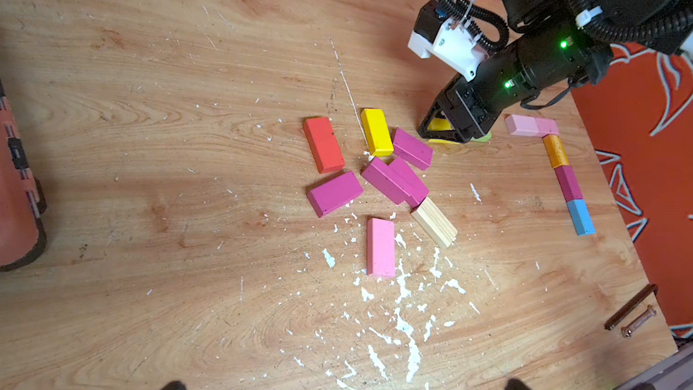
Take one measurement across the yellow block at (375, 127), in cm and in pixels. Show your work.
Real size: about 6.0 cm
Edge pixels: (370, 109), (383, 155)
Apparent size = sqrt((383 - 370)^2 + (155 - 109)^2) = 48 px
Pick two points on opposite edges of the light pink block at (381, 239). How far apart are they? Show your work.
Real size: about 6.1 cm
Edge pixels: (381, 219), (381, 277)
Apparent size = 277 - 219 = 58 px
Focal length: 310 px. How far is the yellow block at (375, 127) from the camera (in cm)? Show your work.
Distance from the camera = focal length * real size / apparent size = 310 * 6.0 / 48 = 38.8 cm
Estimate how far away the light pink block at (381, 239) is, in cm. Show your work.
Distance from the camera = focal length * real size / apparent size = 310 * 6.1 / 58 = 32.6 cm
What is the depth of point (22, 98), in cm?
26.4
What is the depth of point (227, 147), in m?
0.324
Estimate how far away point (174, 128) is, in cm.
30.8
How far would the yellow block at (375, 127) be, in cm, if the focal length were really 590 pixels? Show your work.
Distance from the camera = focal length * real size / apparent size = 590 * 6.0 / 48 = 73.8 cm
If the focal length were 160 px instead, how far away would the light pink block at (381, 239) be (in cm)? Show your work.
Distance from the camera = focal length * real size / apparent size = 160 * 6.1 / 58 = 16.8 cm
